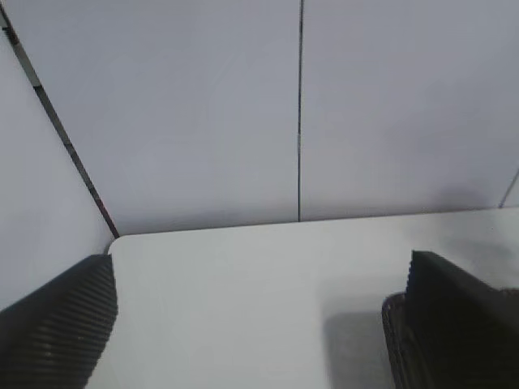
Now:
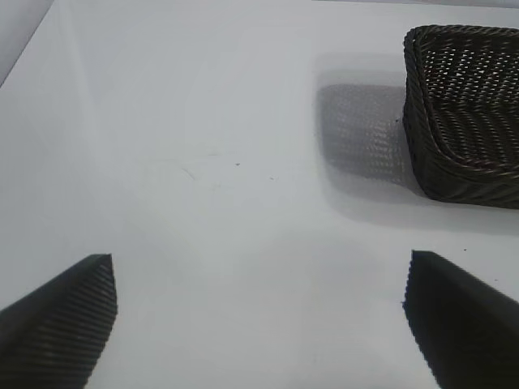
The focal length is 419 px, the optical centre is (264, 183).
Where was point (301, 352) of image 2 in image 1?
out of view
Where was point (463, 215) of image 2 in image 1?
hidden
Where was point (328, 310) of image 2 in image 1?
out of view
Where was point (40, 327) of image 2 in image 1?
on the gripper
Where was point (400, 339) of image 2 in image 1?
out of view
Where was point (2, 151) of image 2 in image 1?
hidden
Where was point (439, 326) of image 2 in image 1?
on the gripper
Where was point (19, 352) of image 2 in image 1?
on the gripper
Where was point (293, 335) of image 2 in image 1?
out of view
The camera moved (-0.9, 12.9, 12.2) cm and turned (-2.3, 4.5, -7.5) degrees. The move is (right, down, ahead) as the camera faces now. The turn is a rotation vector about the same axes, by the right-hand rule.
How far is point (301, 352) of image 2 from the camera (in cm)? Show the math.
In image 1: out of view, so can't triangulate
Depth by eye ≈ 34.5 cm
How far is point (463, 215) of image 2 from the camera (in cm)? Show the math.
In image 1: hidden, so can't triangulate
Depth by eye ≈ 43.0 cm
